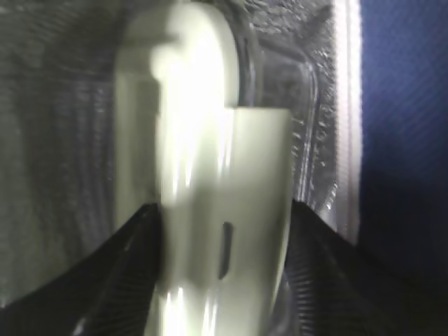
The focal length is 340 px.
(1) In the wrist view, how should the gripper be shifted to sit in line with the lunch box located at (204, 140)? (Unit: cm) Don't use digits.
Solution: one centimetre left; four centimetres up
